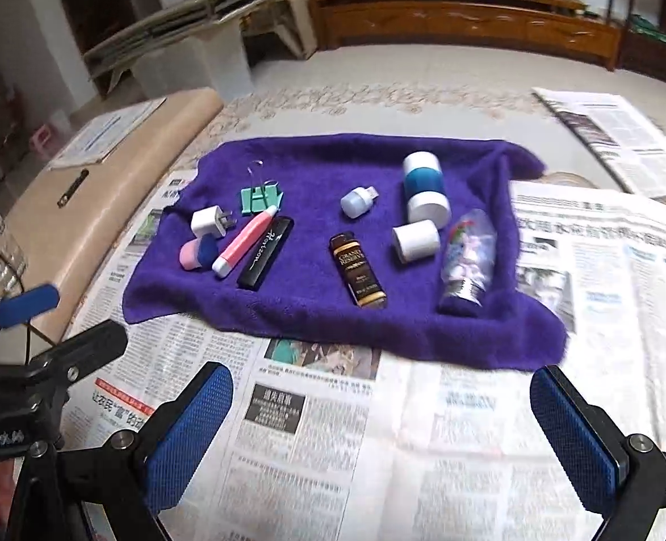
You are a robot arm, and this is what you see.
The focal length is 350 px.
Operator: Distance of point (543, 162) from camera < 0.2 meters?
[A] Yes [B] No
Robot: B
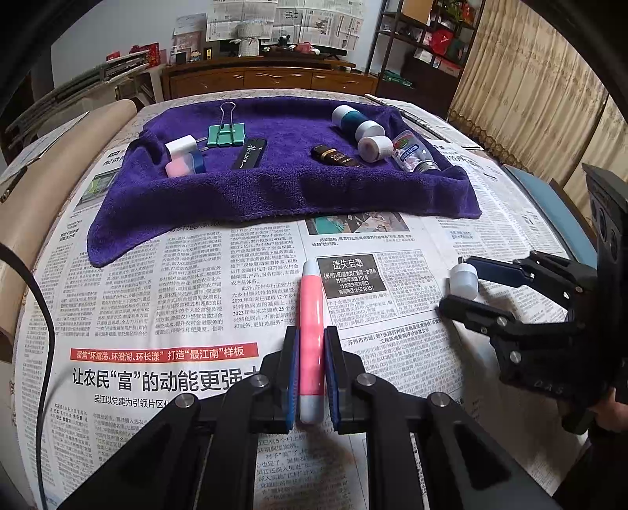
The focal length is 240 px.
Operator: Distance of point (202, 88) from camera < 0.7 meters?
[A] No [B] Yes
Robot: A
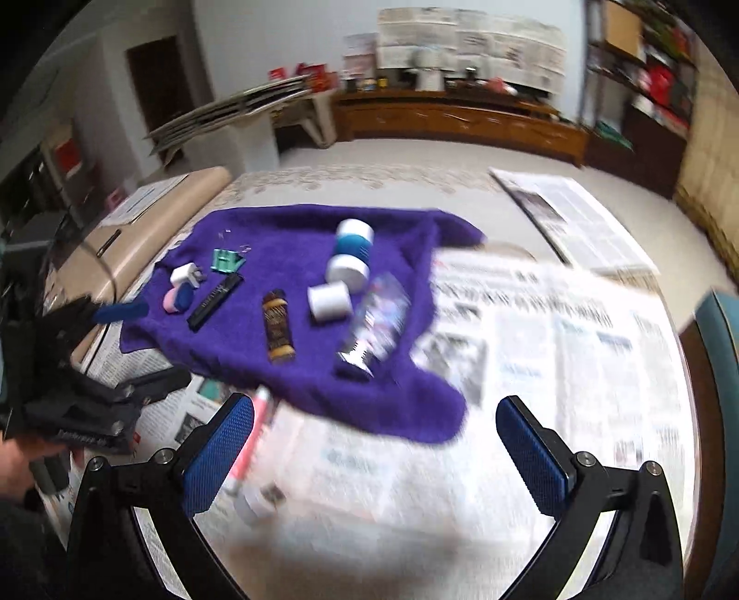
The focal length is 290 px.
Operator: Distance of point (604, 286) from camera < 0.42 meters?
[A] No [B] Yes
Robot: B
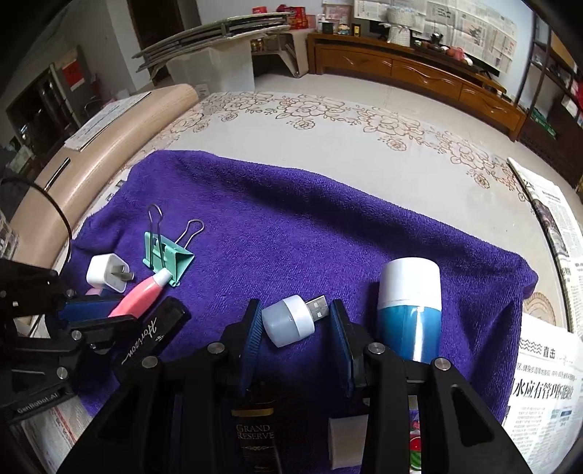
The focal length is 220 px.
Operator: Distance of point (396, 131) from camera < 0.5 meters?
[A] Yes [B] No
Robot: A
